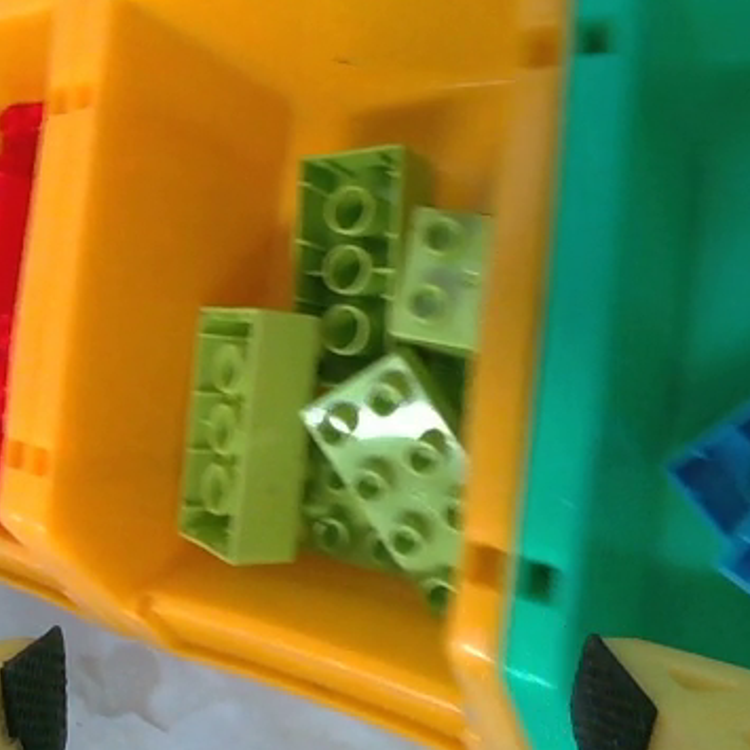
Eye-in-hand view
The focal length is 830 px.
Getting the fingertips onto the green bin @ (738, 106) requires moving 9.9 centimetres right, 4.3 centimetres up and 13.0 centimetres forward.
